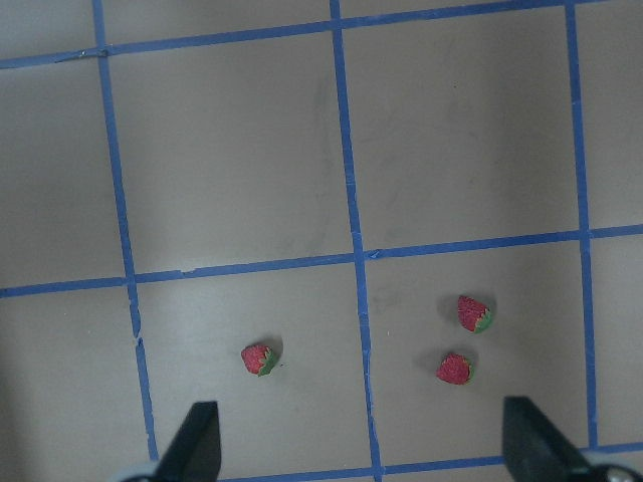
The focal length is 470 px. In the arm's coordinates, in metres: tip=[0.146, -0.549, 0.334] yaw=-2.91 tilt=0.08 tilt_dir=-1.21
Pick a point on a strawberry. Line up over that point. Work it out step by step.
Strawberry: at (474, 315)
Where the gripper would land: (341, 290)
Error right in the picture: about 0.132 m
Error up in the picture: about -0.025 m
Picture right, in the arm's axes = (cos(yaw), sin(yaw)) = (cos(-2.91), sin(-2.91)) = (-0.973, -0.230)
Picture up, in the arm's axes = (-sin(yaw), cos(yaw)) = (0.230, -0.973)
Move = error right * picture right + error up * picture up = 0.132 * (-0.973, -0.230) + (-0.025) * (0.230, -0.973) = (-0.134, -0.006) m
New position = tip + move = (0.146, -0.549) + (-0.134, -0.006) = (0.012, -0.555) m
Length of the move = sqrt((-0.134)^2 + (-0.006)^2) = 0.134 m
Already lined up (within 0.02 m)? 0.134 >= 0.02, so no
